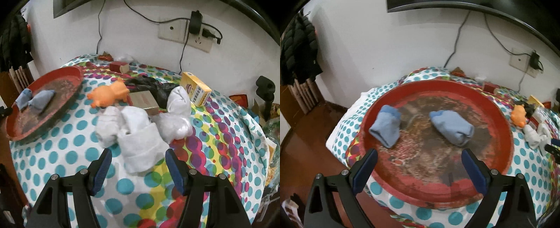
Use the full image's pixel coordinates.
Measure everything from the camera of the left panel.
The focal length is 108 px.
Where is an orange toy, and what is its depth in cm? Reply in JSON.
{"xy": [108, 95], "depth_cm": 19.1}
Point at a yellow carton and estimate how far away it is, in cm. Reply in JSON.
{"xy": [196, 89], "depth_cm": 21.6}
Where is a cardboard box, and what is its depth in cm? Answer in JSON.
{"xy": [145, 101], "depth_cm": 17.0}
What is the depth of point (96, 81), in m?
0.288
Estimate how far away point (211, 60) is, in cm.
23.7
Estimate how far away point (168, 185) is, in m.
0.129
